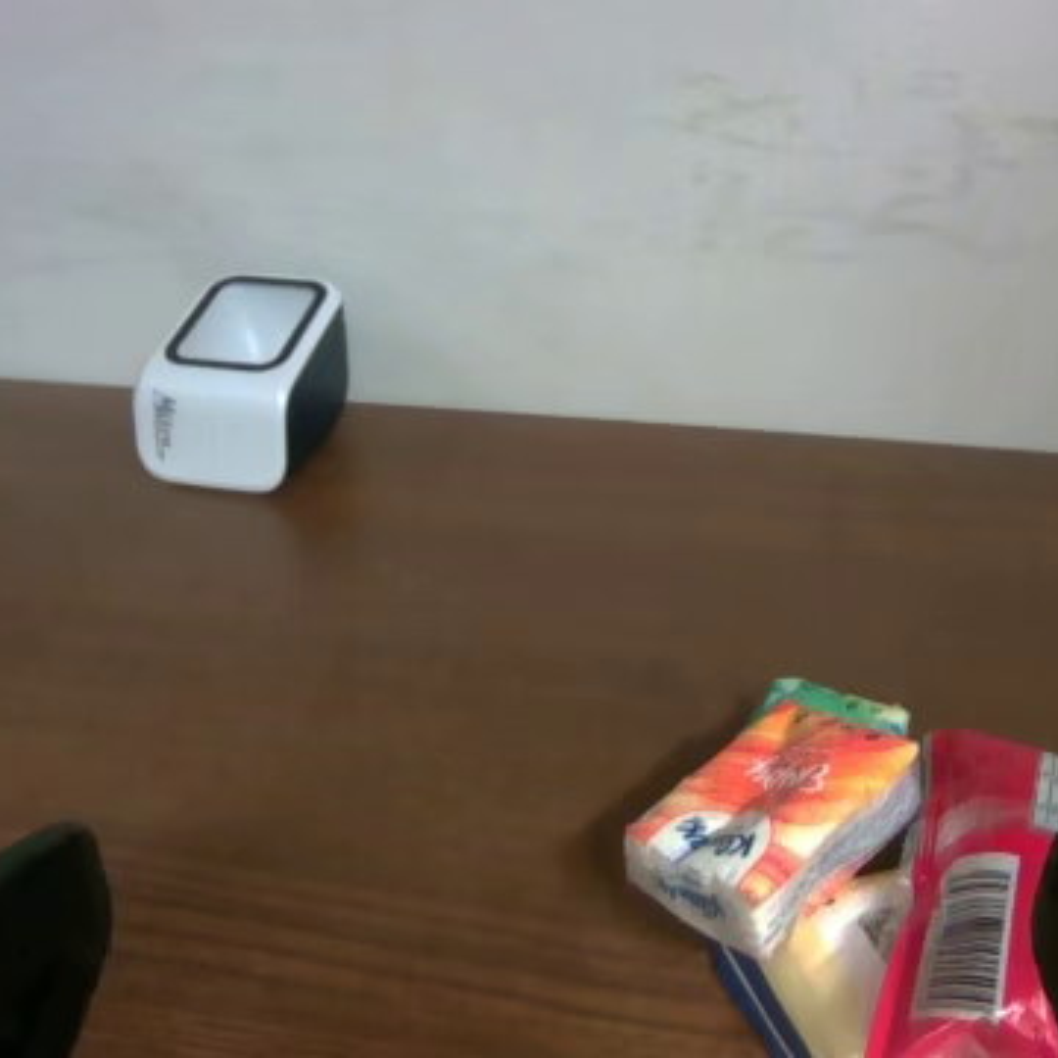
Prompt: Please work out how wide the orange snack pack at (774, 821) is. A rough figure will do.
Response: 5 cm.

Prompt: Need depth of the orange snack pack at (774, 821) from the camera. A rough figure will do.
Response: 26 cm.

